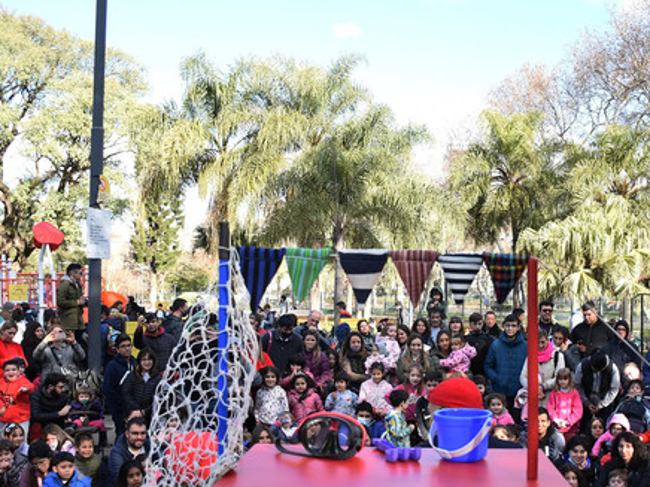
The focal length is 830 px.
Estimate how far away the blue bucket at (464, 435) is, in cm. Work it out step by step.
Opposite edges: (429, 434), (489, 434)
True size ≈ 24.6 cm
Apparent size = 489 - 429 = 60 px
Depth = focal length · true size / apparent size = 830 · 24.6 / 60 = 340.3 cm
